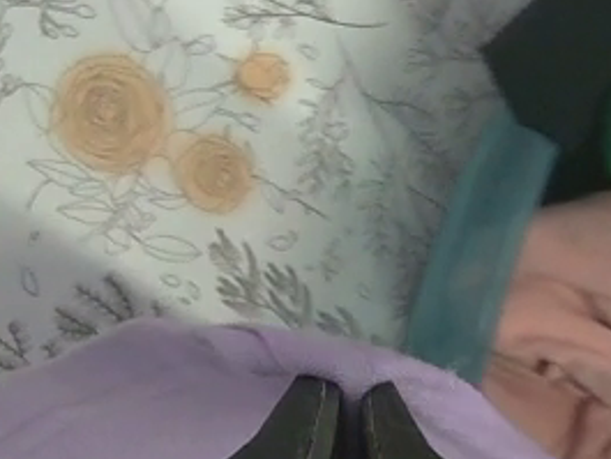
Camera-to-pixel column 602, row 360 range?
[A] 12.5 inches [B] 25.6 inches
[A] 12.5 inches
What's the length of the vector from pixel column 434, row 104 to pixel column 79, row 65?
[A] 3.5 inches [B] 8.0 inches [C] 2.4 inches [D] 5.3 inches
[D] 5.3 inches
please estimate depth for pixel column 443, row 157
[A] 24.3 inches [B] 14.1 inches
[B] 14.1 inches
how far away is pixel column 243, row 107 from the camera in this shot
[A] 12.8 inches [B] 25.0 inches
[A] 12.8 inches
What is the direct line distance between pixel column 243, row 107 and pixel column 575, row 121?
[A] 11.1 inches [B] 4.6 inches [C] 3.0 inches [D] 7.2 inches
[B] 4.6 inches
Pixel column 600, row 178 is less than 6 inches from camera, true?
[A] No [B] Yes
[A] No
Tell which is farther away: pixel column 434, row 104 or pixel column 575, row 121.
[A] pixel column 575, row 121 [B] pixel column 434, row 104
[B] pixel column 434, row 104
Work out how far pixel column 79, row 65 is from the camera's viewpoint.
[A] 24.4 inches [B] 11.9 inches [C] 2.8 inches [D] 5.8 inches
[B] 11.9 inches
